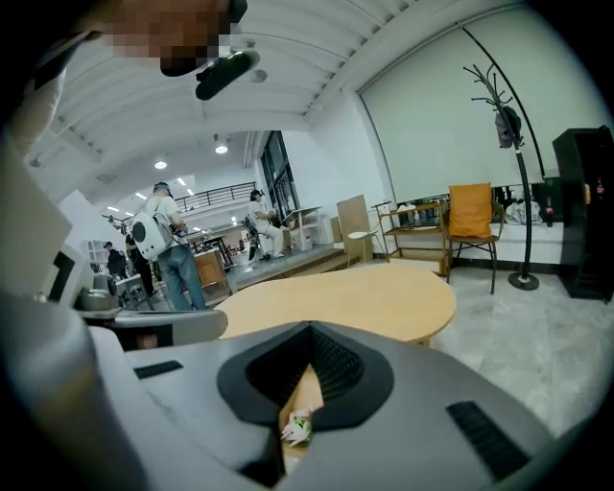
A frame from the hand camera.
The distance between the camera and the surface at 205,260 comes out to 4.8 ft.
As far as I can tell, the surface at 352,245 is 7.6 ft from the camera.
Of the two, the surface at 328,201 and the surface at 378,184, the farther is the surface at 328,201.
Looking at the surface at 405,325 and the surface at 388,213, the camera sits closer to the surface at 405,325.
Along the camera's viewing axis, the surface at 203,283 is 4.9 ft out.
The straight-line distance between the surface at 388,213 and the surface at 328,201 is 4.8 ft.
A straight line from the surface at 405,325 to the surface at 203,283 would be 6.3 ft long.
